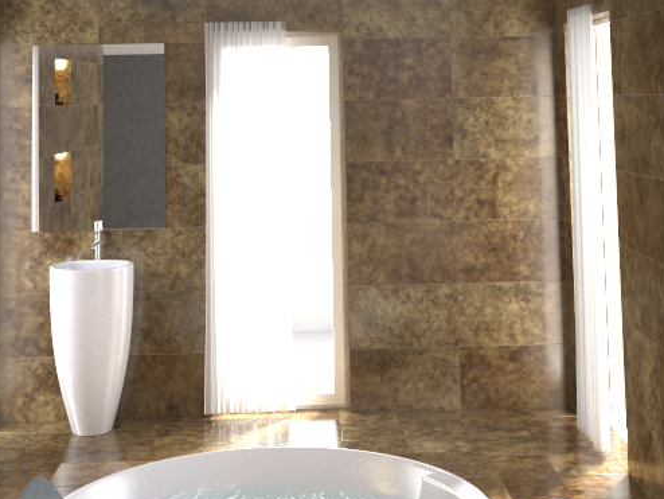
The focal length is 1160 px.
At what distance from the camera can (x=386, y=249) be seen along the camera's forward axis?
22.7ft

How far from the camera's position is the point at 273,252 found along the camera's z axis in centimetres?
686

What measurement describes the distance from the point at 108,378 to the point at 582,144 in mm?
2845

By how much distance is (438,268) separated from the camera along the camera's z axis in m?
6.93

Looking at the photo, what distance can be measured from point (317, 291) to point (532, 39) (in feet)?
11.2

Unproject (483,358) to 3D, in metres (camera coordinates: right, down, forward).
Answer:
(0.87, 0.60, 7.00)

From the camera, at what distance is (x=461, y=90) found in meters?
6.81

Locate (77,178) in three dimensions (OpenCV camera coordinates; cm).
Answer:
(-148, -41, 681)

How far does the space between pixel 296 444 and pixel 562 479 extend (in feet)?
4.66

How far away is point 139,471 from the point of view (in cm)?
541

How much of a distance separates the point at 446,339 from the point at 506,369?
0.38 m

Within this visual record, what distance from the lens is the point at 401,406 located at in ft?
23.1

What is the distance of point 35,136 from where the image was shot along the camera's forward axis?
6778mm

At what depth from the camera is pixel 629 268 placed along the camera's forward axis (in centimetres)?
556

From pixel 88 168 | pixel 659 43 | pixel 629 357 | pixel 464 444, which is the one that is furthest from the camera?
pixel 88 168

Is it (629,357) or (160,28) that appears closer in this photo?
(629,357)

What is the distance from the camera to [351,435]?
659cm

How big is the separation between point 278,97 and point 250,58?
0.94ft

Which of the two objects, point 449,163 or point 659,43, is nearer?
point 659,43

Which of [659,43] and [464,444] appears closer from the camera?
[659,43]

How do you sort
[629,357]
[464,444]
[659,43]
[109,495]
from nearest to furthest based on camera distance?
[659,43]
[109,495]
[629,357]
[464,444]

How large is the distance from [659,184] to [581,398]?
1.80 metres

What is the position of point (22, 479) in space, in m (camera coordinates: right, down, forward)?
(-1.49, 1.07, 5.98)
